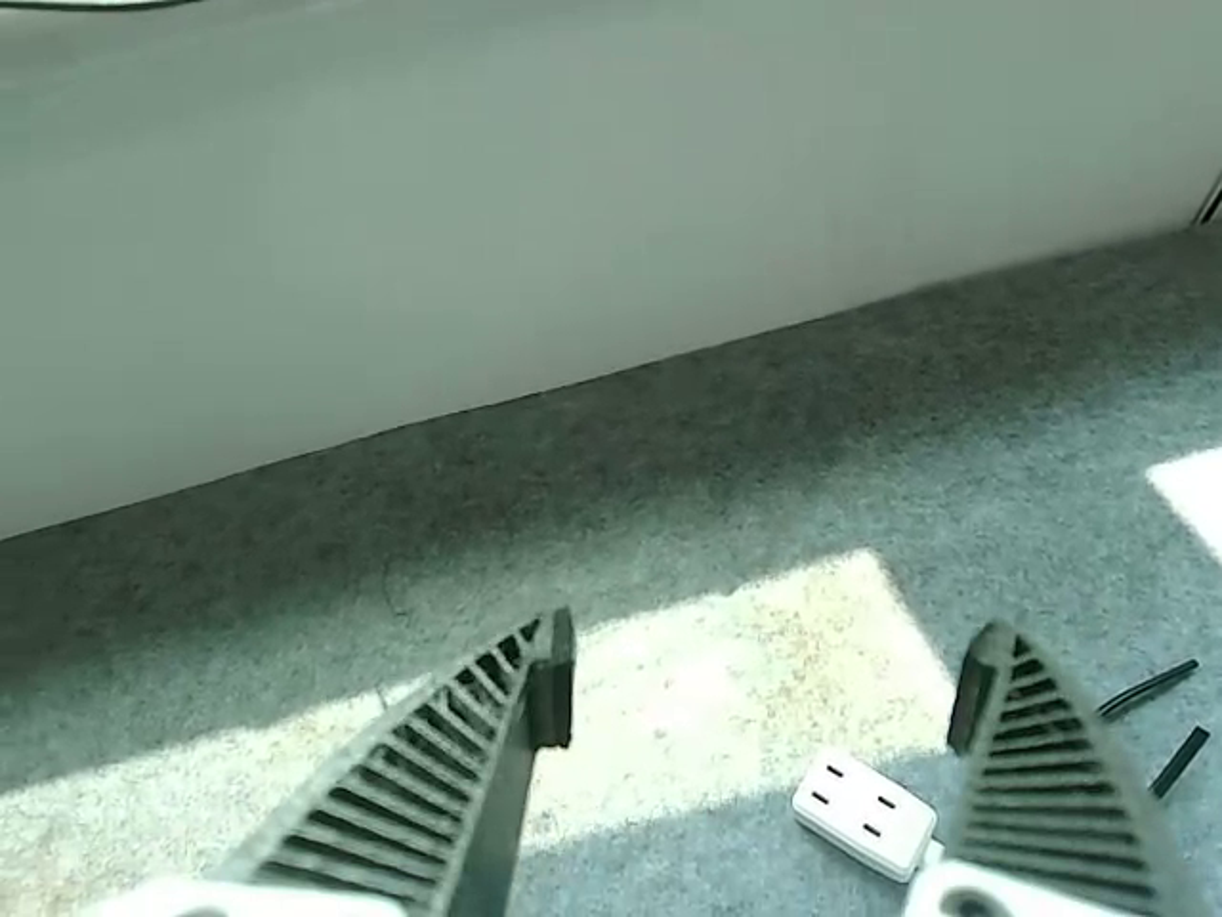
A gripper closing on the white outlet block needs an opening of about 3.0 cm.
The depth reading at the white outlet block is 32.3 cm.
